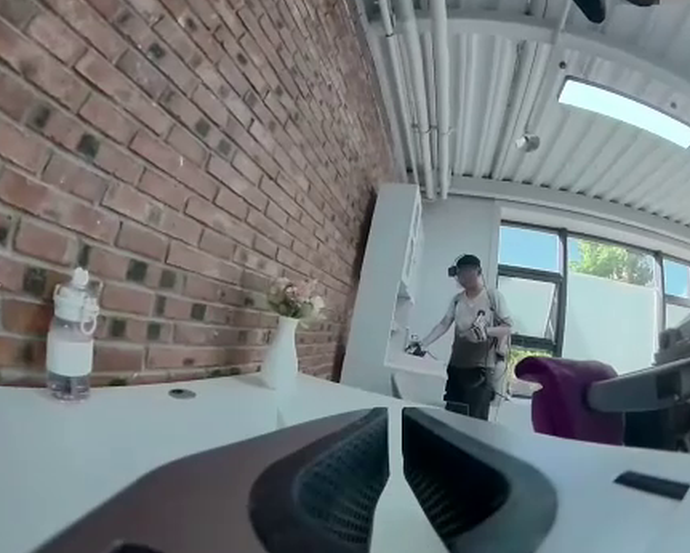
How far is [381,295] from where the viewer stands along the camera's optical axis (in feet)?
4.61

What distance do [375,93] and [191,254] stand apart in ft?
5.16

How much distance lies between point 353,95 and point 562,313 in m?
3.09

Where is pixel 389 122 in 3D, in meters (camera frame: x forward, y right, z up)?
(1.798, 0.325, 1.270)

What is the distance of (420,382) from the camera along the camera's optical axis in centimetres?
118.5

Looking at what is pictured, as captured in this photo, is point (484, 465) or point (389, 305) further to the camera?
point (389, 305)

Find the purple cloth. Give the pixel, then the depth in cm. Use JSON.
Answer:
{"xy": [572, 398], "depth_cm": 12.8}

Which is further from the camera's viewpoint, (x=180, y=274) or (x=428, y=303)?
(x=428, y=303)

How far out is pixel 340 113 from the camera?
108.4 cm

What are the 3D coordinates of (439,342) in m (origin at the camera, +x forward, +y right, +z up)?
(2.275, 0.948, -0.672)

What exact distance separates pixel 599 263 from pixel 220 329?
3.92 meters

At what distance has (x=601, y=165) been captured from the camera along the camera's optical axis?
1.56 meters

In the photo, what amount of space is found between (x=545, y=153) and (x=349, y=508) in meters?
3.00

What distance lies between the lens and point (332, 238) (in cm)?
123.0

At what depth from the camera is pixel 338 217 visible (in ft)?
4.14

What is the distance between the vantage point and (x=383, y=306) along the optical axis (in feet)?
4.55

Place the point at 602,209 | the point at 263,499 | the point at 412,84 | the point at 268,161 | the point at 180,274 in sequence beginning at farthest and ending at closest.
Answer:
the point at 602,209 > the point at 412,84 > the point at 268,161 > the point at 180,274 > the point at 263,499

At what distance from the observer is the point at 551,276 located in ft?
7.61
